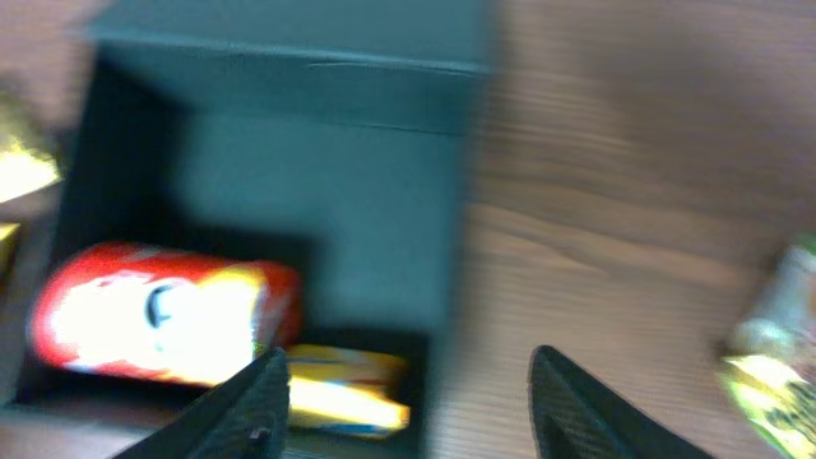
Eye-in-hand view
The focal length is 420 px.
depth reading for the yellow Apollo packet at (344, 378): 20.1 centimetres
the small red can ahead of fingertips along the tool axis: 8.5 centimetres
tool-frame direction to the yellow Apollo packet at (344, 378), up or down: down
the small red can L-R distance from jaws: 11.5 centimetres left
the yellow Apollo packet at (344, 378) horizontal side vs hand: left
